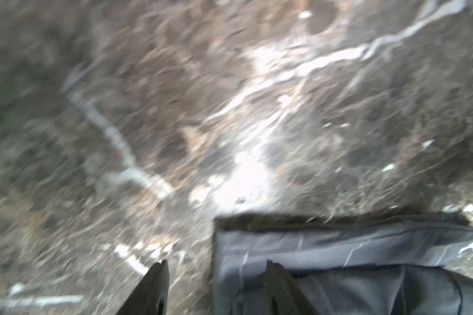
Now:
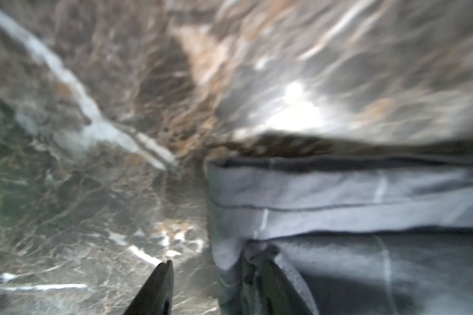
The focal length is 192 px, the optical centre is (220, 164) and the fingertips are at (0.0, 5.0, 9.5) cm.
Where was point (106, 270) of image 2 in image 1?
[103, 282]
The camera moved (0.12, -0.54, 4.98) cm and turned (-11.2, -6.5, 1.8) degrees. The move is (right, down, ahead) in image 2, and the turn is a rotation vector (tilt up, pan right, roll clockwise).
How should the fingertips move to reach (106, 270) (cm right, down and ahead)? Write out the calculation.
Same point in image 1: (103, 282)
Lens distortion: small
Corrected for the turn = (103, 282) rotated by (11.2, 6.5, -1.8) degrees = (142, 233)
Shift in y = 233 - 270 = -37 px
Pixels from centre = 233 - 164 = 69 px
Depth = (focal length * move down - pixels from centre * move ahead) / shift = (192 * (-0.54) - 69 * 4.98) / (-37) = (-103.68 - 343.62) / (-37) = -447.3 / (-37) = 12.1 cm
Right of the camera: about -7.2 cm
Down from the camera: about 6.3 cm
From the fingertips = (right, down, depth) - fingertips = (-7.2, 6.3, 12.1) - (0.0, 5.0, 9.5) = (-7.2, 1.3, 2.6) cm
If I closed now, would that point be between the fingertips? no
